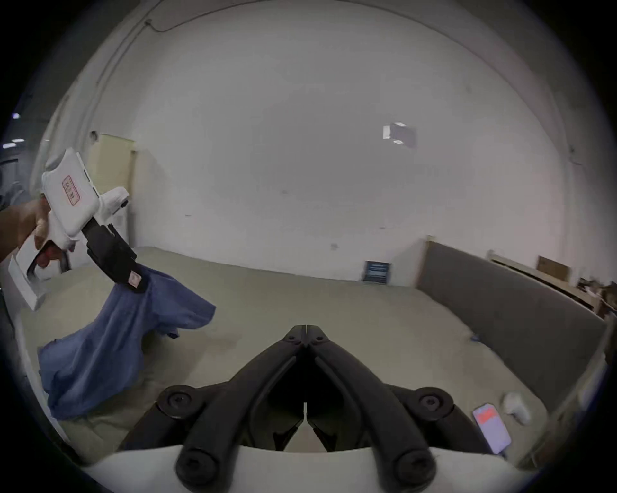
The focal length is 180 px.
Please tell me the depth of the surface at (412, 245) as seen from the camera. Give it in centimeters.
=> around 106.1 cm
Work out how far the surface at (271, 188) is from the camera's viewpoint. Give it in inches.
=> around 39.4 in
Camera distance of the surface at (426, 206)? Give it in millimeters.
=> around 1008 mm
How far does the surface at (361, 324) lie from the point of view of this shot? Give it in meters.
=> around 0.614 m
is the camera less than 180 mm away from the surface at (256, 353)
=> no
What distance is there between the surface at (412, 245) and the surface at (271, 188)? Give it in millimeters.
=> around 943 mm
